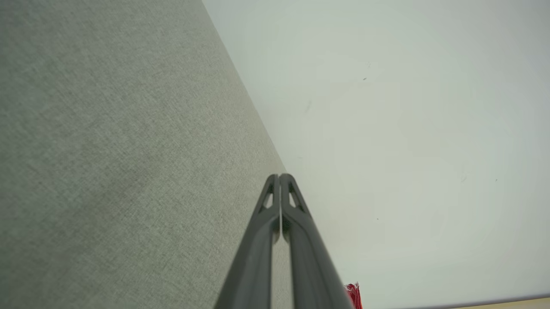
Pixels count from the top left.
Of the two, the point at (440, 290) and the point at (313, 87), which one is farther back? point at (440, 290)
What distance separates the point at (208, 179) from the camera (inches)? Just the number. 7.7
Need the camera-distance difference: the point at (475, 144) minus the point at (168, 178). (in inches) Just the number. 16.7
Estimate the true distance between the point at (475, 144) and the point at (226, 80). (in inches) Just the number. 28.0
Where along the depth axis is the point at (226, 80), counting from the camera (inches)? Just the number. 11.7
What's the camera depth reading for the point at (126, 99) (inches)? Just the number. 5.7
